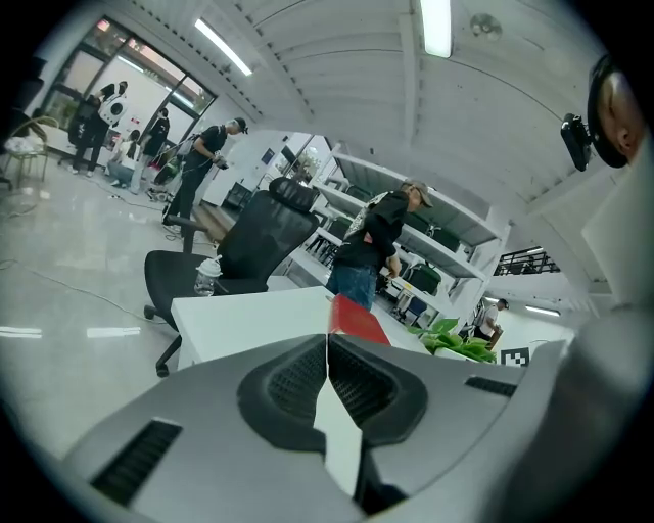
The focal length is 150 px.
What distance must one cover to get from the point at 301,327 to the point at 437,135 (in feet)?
8.655

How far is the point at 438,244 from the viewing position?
1161 mm

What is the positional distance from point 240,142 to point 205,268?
14.353ft

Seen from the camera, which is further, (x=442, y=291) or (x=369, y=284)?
(x=442, y=291)

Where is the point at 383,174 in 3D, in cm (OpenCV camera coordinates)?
(59.8, -87.3, 144.4)

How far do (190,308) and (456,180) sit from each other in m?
2.996

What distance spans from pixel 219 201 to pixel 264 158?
1898mm

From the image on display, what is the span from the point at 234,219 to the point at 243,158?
5.673 feet

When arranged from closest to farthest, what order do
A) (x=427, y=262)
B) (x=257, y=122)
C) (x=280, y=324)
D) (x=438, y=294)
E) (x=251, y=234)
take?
1. (x=280, y=324)
2. (x=251, y=234)
3. (x=438, y=294)
4. (x=427, y=262)
5. (x=257, y=122)

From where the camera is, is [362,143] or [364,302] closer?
[364,302]

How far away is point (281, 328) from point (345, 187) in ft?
5.641

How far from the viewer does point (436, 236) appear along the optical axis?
4.177 ft

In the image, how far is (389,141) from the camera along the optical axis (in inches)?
80.74

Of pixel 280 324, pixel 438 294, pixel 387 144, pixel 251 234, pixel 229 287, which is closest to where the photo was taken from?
pixel 280 324

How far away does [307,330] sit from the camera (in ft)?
1.101

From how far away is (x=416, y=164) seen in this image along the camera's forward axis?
6.919 feet

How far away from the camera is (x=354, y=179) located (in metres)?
1.979

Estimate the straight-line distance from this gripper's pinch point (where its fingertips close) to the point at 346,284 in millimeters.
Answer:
834

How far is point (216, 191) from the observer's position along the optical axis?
3.348 metres

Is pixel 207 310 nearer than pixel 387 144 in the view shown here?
Yes

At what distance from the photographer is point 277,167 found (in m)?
4.783

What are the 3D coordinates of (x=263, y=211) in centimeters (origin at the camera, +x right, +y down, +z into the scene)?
(-39.6, -28.9, 91.3)

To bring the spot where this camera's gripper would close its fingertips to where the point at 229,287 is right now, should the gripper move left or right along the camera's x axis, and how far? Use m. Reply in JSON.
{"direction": "left", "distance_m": 0.324}

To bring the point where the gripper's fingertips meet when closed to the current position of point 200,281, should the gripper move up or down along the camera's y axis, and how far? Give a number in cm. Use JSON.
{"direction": "down", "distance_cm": 5.3}

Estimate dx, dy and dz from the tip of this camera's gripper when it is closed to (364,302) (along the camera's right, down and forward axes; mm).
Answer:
(222, 219, 789)

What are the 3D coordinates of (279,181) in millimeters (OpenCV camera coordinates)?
(-304, -500, 928)

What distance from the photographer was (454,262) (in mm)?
1157
